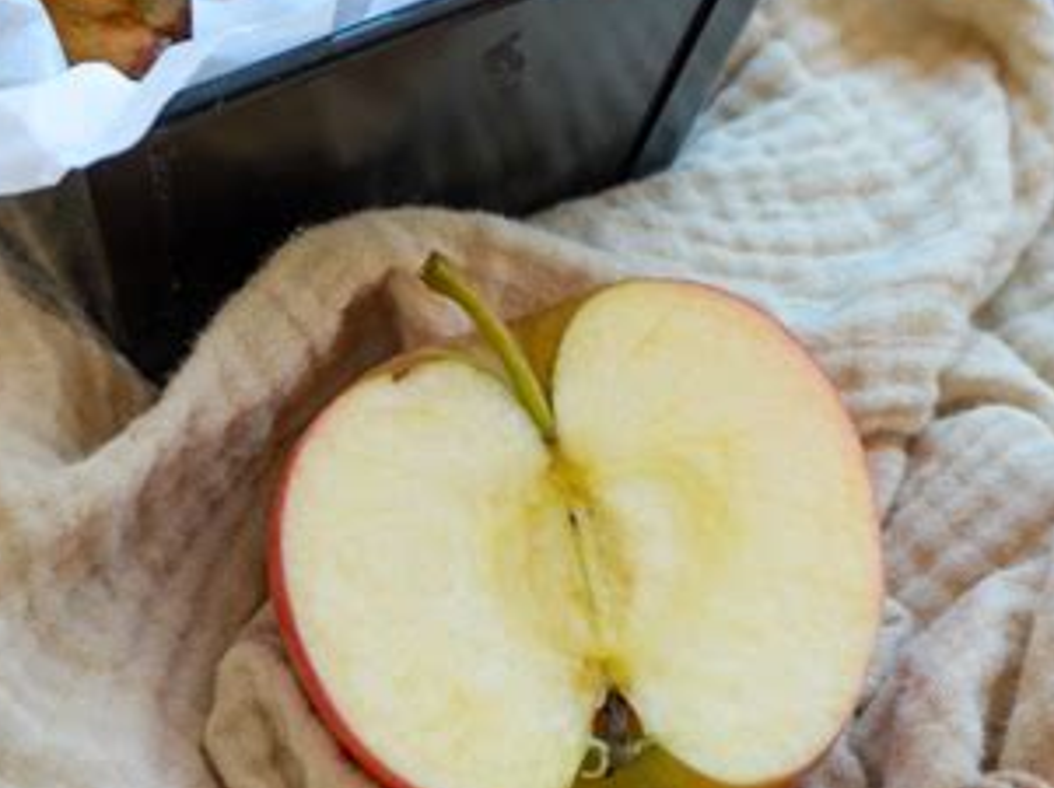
How wide is the apple stem at (495, 341), so I know how far to open the claw?
Answer:
0.3 cm
Quick question, how long is the apple stem at (495, 341)?
a) 2.8 cm
b) 6.2 cm
c) 13.3 cm
Answer:
a
For this image, determine the depth of the apple stem at (495, 341).
a) 87.9 cm
b) 48.6 cm
Answer:
b
